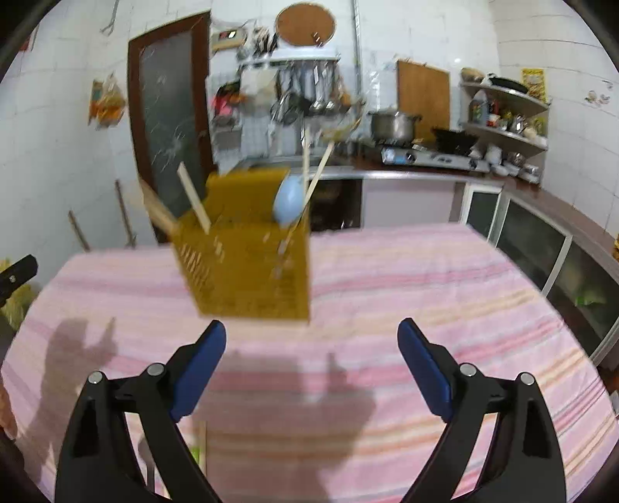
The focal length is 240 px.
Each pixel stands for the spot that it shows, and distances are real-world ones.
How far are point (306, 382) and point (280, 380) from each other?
25 mm

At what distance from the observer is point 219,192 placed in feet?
0.904

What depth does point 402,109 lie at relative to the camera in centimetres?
126.6

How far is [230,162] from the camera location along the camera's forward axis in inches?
55.21

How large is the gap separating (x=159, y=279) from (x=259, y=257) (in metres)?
0.239

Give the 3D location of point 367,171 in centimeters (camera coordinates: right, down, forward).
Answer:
(24.2, -35.4, 95.3)

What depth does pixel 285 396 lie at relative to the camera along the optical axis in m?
0.194

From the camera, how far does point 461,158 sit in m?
1.008

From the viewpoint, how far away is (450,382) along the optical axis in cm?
6.1

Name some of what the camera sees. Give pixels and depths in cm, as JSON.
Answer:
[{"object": "yellow utensil holder", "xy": [248, 267], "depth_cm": 24.2}, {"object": "pale stick", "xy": [202, 445], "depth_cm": 14.4}]

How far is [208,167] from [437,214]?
1.444m

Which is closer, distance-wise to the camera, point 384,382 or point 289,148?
point 384,382

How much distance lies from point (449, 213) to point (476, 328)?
1.136 metres

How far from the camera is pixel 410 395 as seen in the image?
18.3 centimetres

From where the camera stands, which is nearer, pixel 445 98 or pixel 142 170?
pixel 445 98

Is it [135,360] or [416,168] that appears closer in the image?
[135,360]

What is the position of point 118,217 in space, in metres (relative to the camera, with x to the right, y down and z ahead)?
(-1.479, -0.282, 1.378)

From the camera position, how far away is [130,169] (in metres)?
1.315
